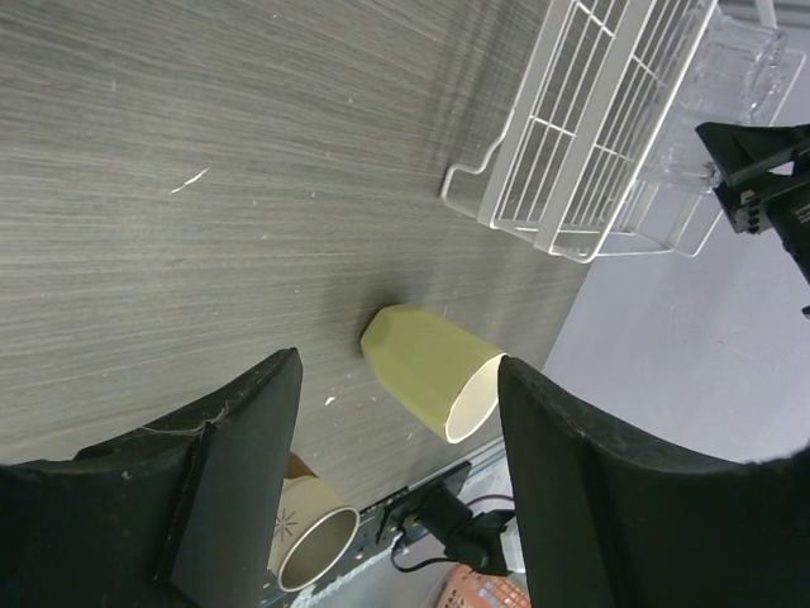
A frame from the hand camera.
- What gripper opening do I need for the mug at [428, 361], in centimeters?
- Looks like 7.5 cm.
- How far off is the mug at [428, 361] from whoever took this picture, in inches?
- The mug at [428, 361] sits about 14.8 in away.
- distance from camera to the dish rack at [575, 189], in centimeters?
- That's 34.0 cm.
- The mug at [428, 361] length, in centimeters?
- Somewhere around 12.7 cm.
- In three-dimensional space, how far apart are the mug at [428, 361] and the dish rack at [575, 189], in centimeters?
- About 16.2 cm apart.
